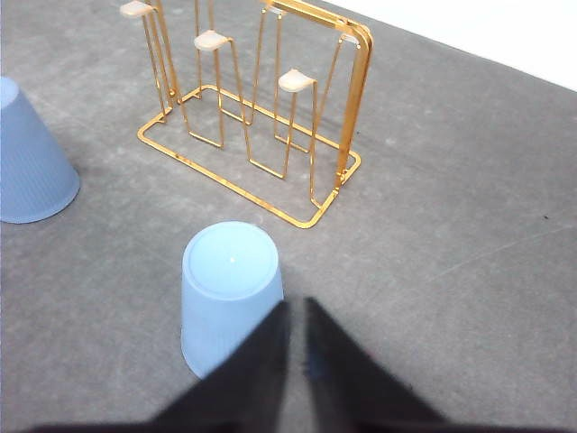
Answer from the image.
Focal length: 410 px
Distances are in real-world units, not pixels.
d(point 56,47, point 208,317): 50 cm.
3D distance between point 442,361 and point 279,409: 27 cm.
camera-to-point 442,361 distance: 33 cm.
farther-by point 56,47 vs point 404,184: 11 cm.
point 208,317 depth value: 24 cm.
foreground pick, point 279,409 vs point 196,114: Point 279,409.
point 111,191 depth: 40 cm.
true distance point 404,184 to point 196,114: 26 cm.
